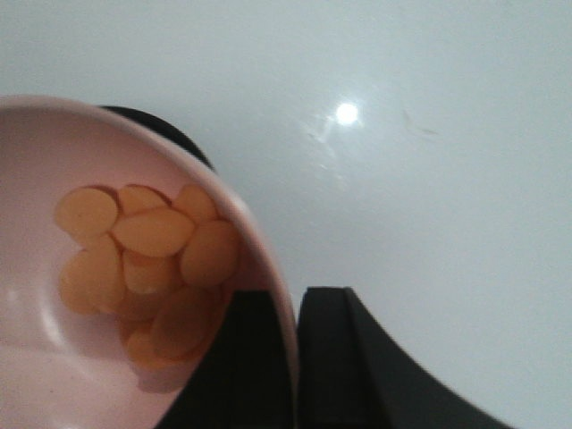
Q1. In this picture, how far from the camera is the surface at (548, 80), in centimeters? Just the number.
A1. 34.3

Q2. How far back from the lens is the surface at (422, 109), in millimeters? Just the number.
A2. 348

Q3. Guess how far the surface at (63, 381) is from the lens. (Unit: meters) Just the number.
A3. 0.156

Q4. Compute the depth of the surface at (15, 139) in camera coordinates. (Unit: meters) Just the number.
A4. 0.130

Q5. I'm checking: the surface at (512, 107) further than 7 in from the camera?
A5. yes

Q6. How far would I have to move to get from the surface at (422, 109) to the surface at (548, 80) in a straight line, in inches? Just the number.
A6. 3.8

